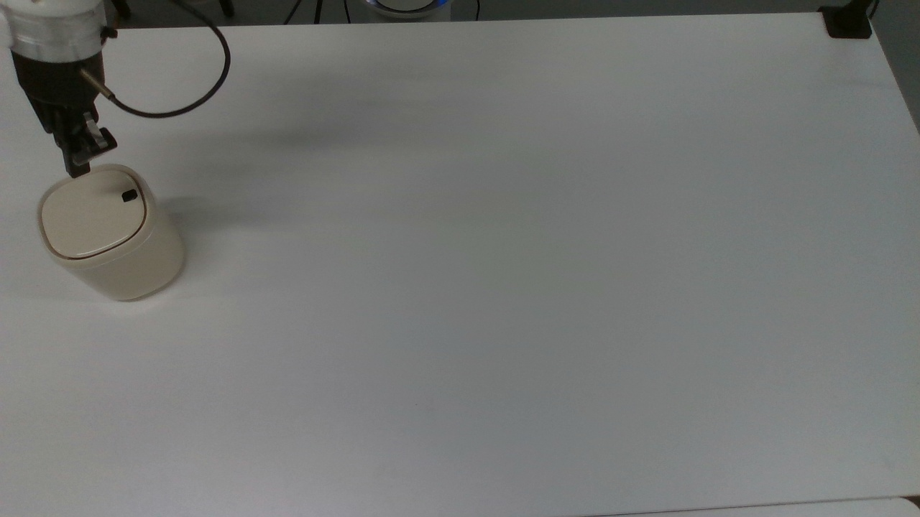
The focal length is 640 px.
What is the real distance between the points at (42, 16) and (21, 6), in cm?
1.5
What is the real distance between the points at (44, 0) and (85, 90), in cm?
10.4
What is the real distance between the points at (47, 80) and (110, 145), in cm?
8.5
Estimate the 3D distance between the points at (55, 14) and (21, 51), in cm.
5.3
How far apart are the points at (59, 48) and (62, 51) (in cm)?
0.3
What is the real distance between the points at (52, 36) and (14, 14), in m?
0.030
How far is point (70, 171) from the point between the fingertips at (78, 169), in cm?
1.4
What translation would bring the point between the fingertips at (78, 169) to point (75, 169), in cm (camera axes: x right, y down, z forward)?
0.4, 0.2, -1.4
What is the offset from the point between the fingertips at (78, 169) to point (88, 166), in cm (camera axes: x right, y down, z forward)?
1.8, -0.2, -1.1
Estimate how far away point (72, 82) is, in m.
0.597
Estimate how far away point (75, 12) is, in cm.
54.6
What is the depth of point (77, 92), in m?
0.609
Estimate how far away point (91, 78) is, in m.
0.611
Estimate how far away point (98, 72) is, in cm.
61.6
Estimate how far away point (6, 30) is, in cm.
54.1
